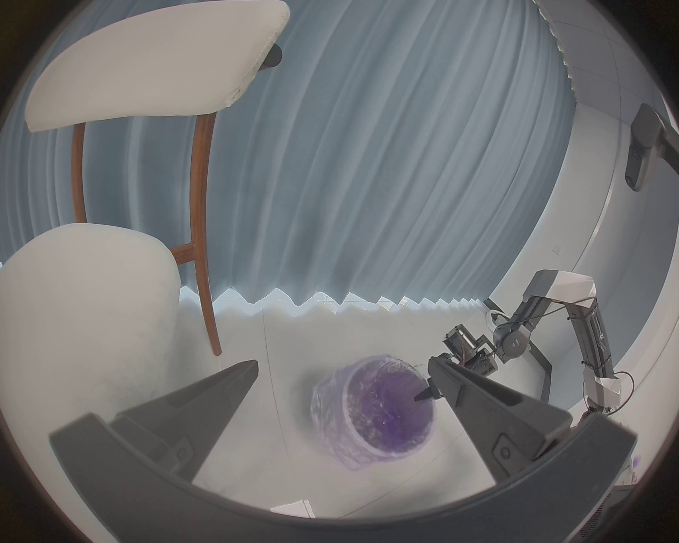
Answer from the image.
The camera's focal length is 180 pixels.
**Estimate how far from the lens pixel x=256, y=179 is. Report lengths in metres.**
Approximately 0.420 metres.

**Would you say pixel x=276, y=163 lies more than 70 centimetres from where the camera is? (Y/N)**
N.

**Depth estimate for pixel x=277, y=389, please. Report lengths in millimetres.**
Somewhere near 489 millimetres.

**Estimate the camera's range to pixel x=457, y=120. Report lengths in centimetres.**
It's 47.4 centimetres away.

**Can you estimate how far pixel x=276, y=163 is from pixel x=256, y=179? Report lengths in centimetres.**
7.3 centimetres or so.

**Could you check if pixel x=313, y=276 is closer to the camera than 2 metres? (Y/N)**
Y.

